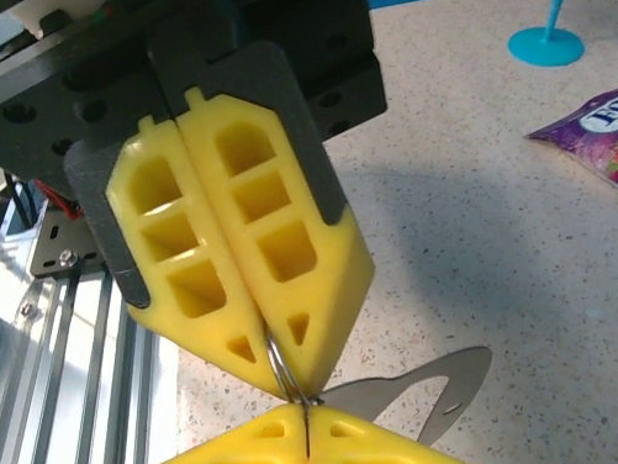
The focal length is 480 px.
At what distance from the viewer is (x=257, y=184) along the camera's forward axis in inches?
3.85

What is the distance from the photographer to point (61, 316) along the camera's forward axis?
1.201ft

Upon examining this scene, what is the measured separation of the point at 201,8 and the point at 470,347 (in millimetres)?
274

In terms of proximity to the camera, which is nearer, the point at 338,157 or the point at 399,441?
the point at 399,441

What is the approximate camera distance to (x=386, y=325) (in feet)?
1.08

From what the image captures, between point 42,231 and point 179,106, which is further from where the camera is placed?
point 42,231

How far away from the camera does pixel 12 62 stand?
0.11 metres

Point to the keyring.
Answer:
(284, 373)

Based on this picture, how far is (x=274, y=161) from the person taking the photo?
97 millimetres

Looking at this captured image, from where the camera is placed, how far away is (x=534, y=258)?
0.35m

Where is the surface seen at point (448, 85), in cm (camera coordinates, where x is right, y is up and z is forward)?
(14.1, 14.7, 49.5)

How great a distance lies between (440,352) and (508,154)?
0.658 ft

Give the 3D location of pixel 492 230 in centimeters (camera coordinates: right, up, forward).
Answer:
(14.1, 0.1, 37.2)

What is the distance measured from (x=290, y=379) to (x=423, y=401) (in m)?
0.23

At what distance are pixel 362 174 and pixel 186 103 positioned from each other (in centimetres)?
33.6

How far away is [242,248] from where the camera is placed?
0.10 m

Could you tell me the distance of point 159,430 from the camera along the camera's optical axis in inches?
11.94

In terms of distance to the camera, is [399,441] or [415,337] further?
[415,337]
